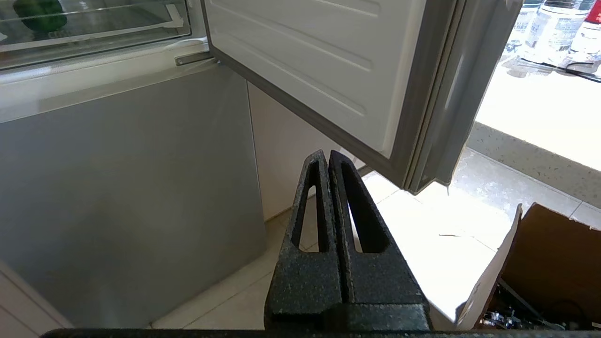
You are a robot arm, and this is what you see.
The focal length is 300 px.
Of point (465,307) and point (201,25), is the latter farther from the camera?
nope
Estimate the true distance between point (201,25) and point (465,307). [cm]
The segment joining point (201,25) and point (465,307) has a length of 114.5 centimeters.
